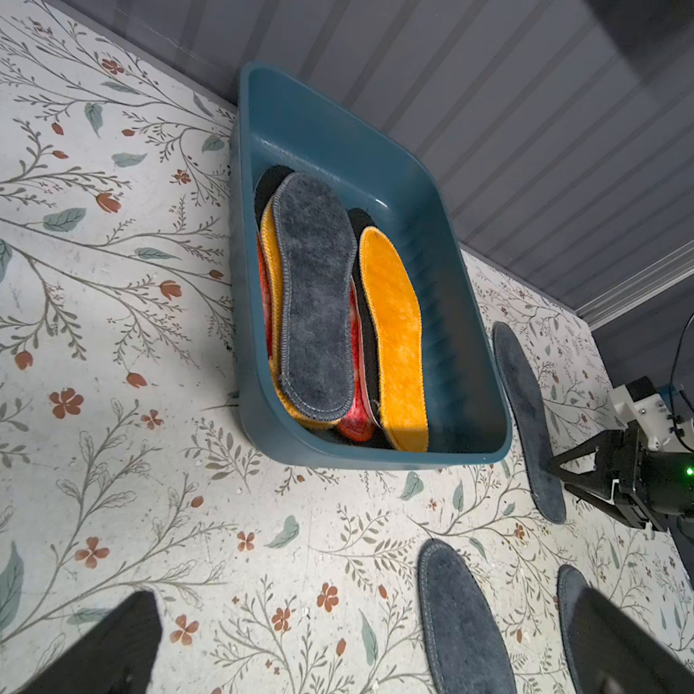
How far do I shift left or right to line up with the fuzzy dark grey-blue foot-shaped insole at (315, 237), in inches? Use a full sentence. The side-to-side move that centers the gripper on the fuzzy dark grey-blue foot-shaped insole at (315, 237) is 1.6 in left.
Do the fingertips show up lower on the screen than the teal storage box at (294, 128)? Yes.
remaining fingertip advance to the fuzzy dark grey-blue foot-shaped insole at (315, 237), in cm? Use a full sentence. The remaining forward travel before the fingers are even with the fuzzy dark grey-blue foot-shaped insole at (315, 237) is 30.6 cm.
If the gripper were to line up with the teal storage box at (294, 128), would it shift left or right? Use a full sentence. Relative to the gripper, the teal storage box at (294, 128) is on the left.
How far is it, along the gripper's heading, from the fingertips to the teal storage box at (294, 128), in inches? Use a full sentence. Projected onto the approach axis, the distance from the fingertips to the teal storage box at (294, 128) comes to 16.9 in.
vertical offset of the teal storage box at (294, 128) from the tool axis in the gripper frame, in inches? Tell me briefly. Move 4.1 in up.
